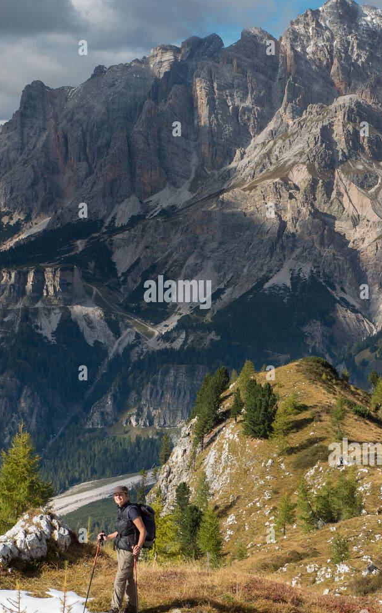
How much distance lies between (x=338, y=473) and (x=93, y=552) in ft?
168

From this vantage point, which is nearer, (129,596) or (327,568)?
(129,596)

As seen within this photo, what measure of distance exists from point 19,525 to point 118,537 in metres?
9.46

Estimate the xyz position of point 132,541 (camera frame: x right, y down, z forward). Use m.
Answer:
(-1.98, 7.91, 20.37)

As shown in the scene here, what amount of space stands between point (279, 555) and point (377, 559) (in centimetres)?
1021

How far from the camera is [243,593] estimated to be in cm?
2352

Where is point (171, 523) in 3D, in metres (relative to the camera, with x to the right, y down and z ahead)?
(-2.49, 27.80, 77.70)

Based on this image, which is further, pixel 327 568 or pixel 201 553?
pixel 201 553

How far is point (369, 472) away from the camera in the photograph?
228 ft

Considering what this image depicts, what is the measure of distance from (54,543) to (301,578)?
973 inches

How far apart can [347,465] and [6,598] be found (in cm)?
5976

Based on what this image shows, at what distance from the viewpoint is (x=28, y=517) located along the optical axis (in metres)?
29.3

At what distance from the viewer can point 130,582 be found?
2088 centimetres

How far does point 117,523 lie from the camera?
68.3ft

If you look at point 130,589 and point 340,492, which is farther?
point 340,492

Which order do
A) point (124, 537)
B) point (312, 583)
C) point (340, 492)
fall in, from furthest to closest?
point (340, 492)
point (312, 583)
point (124, 537)

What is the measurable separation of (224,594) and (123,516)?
529 centimetres

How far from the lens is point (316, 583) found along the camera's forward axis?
43.7 m

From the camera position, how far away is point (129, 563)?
20166 millimetres

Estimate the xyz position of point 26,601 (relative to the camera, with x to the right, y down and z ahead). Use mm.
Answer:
(-5986, 10762, 21947)

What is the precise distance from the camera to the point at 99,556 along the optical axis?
1098 inches

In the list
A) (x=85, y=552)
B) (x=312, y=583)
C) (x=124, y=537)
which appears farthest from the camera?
(x=312, y=583)

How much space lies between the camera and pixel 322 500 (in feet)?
214
